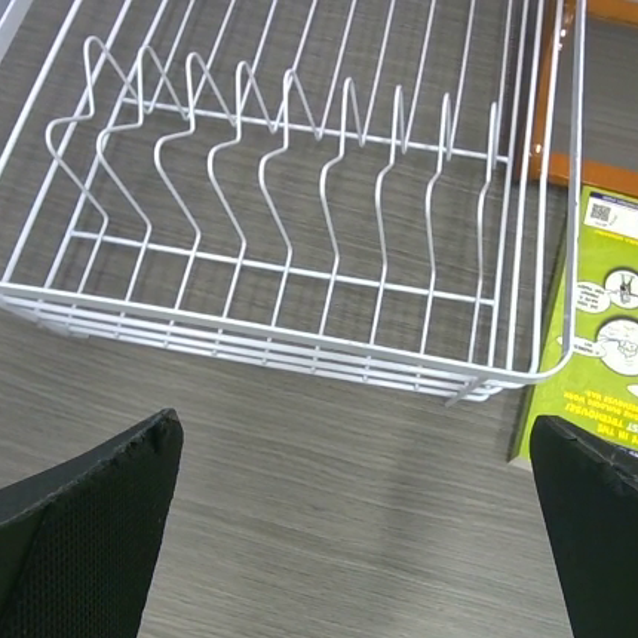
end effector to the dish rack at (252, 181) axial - 0.272 m
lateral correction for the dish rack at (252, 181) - left
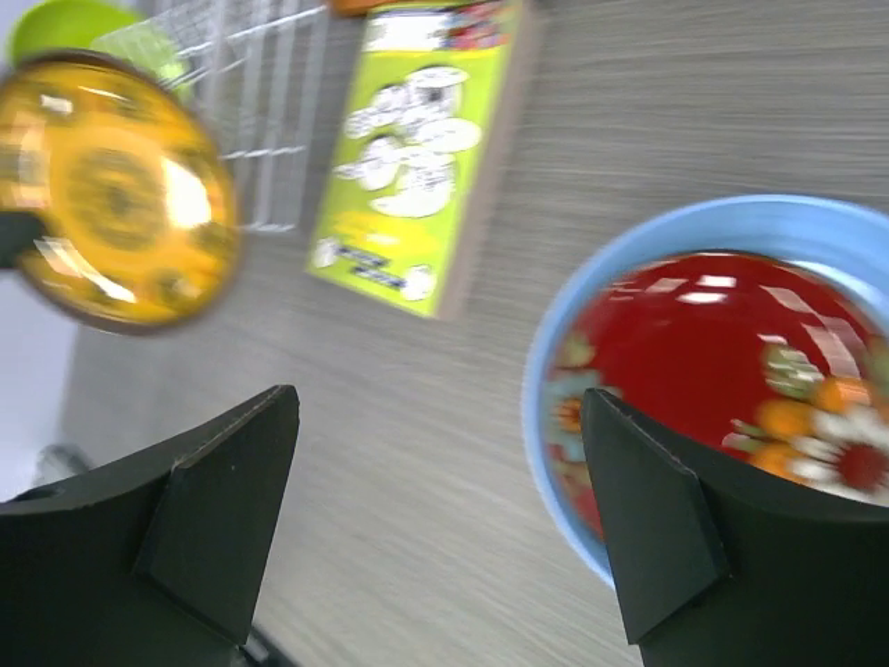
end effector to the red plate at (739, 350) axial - 0.069 m
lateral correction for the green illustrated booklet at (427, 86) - left
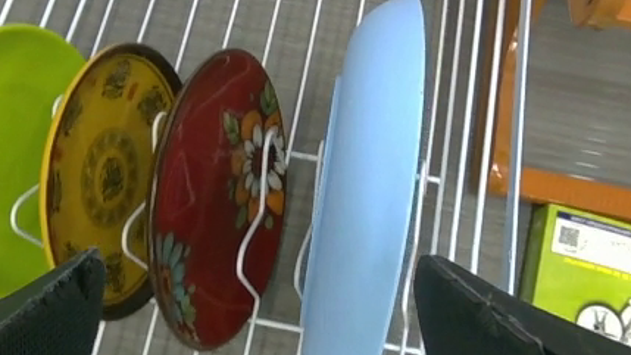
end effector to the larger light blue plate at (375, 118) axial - 0.063 m
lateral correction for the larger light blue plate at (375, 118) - right
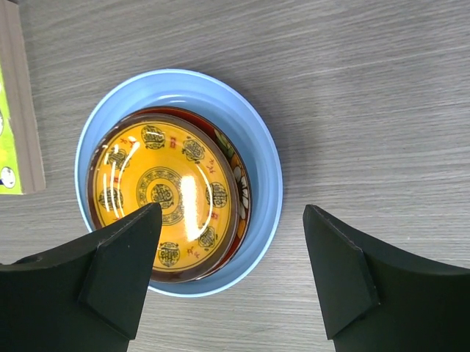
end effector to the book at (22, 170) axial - 0.112 m
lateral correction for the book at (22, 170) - left
